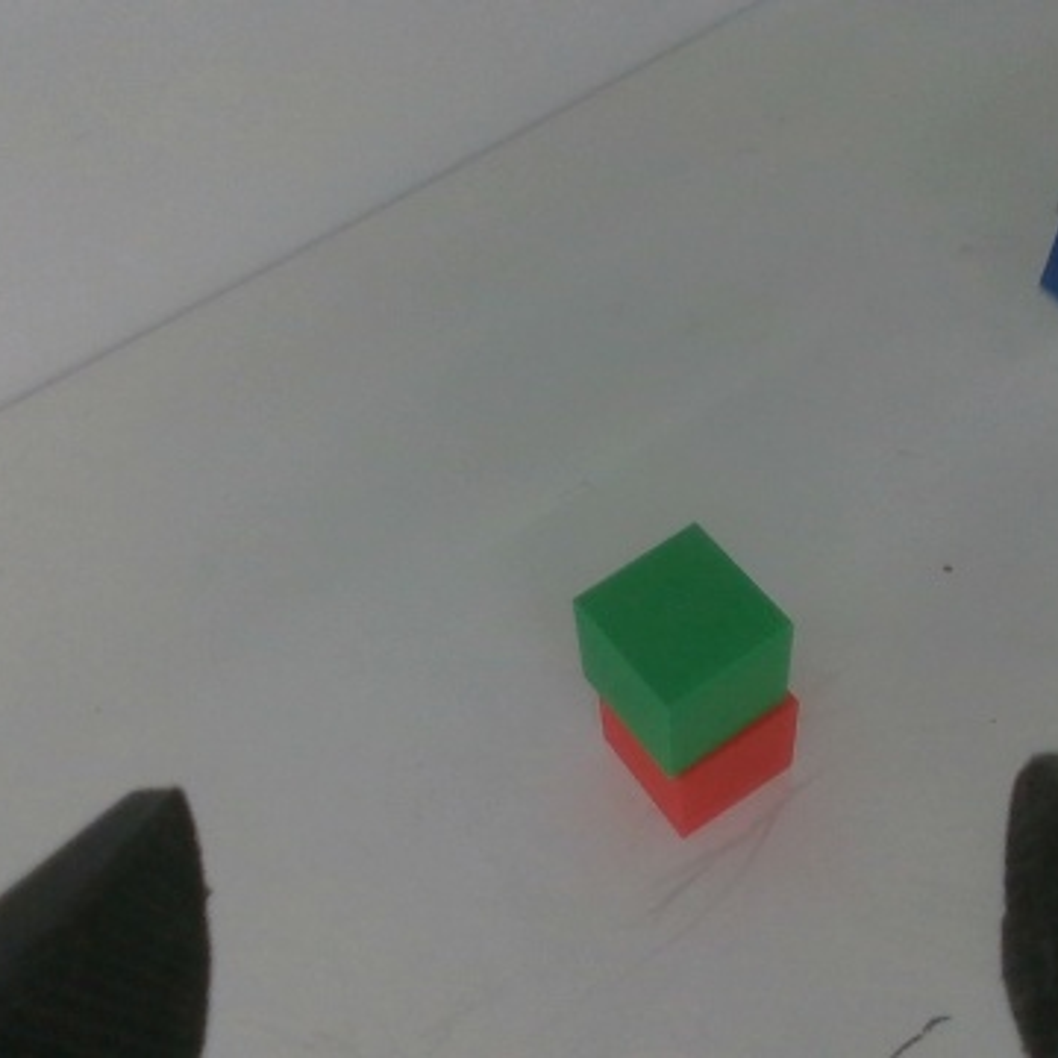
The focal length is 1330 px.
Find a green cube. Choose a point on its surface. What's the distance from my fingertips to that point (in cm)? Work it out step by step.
Where the fingertips would meet: at (629, 855), depth ≈ 11.9 cm
Green cube: at (686, 636), depth ≈ 40.7 cm
Ahead = object depth - fingertip depth = 40.7 - 11.9 = 28.8 cm
Right of the fingertips ≈ 2.6 cm
Down from the fingertips ≈ 0.2 cm
Straight-line distance = √(ahead² + right² + down²) = √(28.8² + 2.6² + 0.2²) = 28.9 cm
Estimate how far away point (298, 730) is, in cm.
53.1
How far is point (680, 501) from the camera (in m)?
0.574
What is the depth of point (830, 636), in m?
0.527
